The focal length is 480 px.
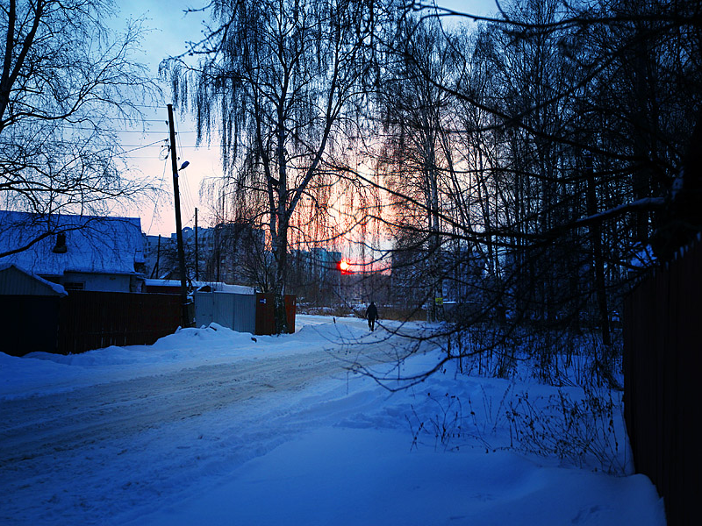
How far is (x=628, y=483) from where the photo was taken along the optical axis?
3594mm

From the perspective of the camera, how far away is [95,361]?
12.8 m

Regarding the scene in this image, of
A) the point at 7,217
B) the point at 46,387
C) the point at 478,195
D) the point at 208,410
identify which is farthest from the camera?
the point at 7,217

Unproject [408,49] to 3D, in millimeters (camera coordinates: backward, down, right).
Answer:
(-3640, -1625, 437)

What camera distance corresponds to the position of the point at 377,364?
39.4 ft

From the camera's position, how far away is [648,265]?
12.8 feet

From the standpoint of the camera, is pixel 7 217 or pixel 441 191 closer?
pixel 441 191

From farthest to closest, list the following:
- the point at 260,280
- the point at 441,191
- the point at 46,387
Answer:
the point at 260,280
the point at 46,387
the point at 441,191

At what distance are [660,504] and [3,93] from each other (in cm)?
1525

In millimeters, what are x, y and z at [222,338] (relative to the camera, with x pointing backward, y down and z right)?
(-17966, 2855, -4833)

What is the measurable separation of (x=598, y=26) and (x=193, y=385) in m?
8.95

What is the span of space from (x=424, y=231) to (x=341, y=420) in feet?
13.9

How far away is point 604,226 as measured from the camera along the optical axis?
4.41 meters

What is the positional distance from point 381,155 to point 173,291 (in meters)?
36.0

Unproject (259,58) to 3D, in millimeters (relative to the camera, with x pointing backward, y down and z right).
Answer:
(-15778, -6761, -3027)

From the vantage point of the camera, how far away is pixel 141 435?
240 inches

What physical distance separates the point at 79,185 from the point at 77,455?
345 inches

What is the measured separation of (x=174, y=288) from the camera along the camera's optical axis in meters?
37.7

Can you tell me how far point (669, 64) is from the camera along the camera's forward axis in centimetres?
519

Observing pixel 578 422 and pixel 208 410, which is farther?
pixel 208 410

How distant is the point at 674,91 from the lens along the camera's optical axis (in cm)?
466

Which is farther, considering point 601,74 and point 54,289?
point 54,289

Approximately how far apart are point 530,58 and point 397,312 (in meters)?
4.49
